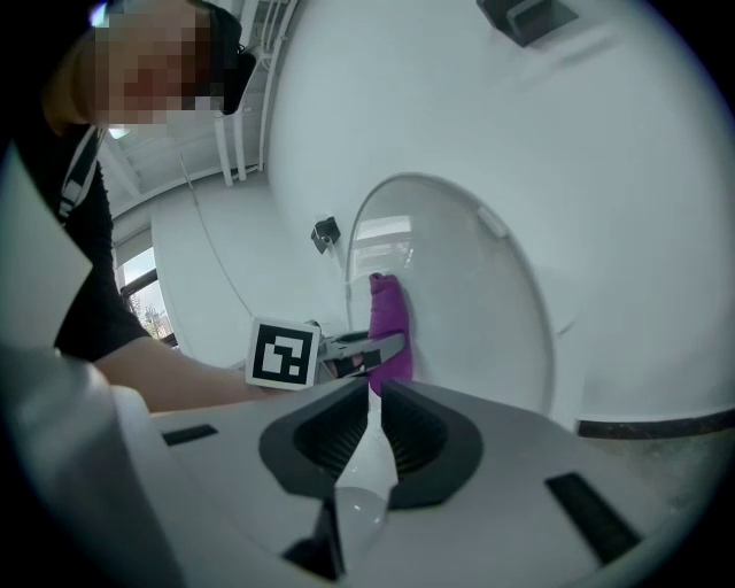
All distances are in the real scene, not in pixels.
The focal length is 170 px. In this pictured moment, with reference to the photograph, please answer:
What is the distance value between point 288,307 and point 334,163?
1.47m

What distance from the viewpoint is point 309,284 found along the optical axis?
66.81 inches

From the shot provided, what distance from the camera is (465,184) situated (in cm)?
34.5

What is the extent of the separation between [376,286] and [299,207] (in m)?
1.32

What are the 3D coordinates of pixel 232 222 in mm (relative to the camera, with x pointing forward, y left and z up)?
(1559, 1556, 804)

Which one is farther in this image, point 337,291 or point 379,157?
point 337,291

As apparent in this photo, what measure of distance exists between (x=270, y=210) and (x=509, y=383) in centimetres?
238.2

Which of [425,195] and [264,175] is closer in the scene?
[425,195]

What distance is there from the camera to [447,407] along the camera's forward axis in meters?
0.07

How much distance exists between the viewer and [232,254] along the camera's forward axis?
5.015ft

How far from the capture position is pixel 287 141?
984mm

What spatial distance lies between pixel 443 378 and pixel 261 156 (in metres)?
2.46

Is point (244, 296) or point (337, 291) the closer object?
point (337, 291)

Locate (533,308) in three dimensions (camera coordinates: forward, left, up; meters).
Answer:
(0.111, -0.132, -0.012)

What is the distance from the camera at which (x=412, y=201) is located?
184 mm

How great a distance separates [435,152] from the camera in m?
0.36

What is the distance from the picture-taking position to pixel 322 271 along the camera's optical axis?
4.237ft
